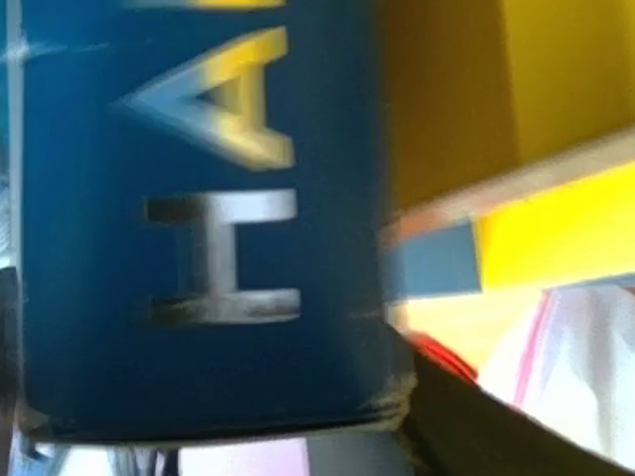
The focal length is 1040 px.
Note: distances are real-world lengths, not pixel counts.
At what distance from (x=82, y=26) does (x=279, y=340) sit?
1.36 inches

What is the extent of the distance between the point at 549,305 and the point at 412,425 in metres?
0.384

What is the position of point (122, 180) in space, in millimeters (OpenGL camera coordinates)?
(-18, 5, -94)

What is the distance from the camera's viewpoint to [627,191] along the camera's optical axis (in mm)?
294

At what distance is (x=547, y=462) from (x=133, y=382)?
0.117 ft

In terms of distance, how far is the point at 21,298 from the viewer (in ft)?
0.303

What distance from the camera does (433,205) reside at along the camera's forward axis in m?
0.112

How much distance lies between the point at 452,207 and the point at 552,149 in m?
0.019

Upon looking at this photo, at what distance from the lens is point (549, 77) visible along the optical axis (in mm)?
93

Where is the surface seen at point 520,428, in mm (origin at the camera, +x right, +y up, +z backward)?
(17, -17, -96)

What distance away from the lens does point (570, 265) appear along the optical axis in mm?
321

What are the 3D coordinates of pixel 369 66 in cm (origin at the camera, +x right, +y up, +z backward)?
(0.5, 1.7, -10.2)

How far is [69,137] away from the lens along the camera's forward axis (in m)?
0.093

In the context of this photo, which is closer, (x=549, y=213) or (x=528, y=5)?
(x=528, y=5)

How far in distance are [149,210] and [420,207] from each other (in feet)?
0.106

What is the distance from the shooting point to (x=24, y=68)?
92 millimetres

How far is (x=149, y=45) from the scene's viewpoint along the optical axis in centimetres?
9.5

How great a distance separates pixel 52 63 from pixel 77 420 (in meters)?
0.033

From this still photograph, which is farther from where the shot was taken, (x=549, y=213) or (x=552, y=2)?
(x=549, y=213)

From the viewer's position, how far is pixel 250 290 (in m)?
0.096
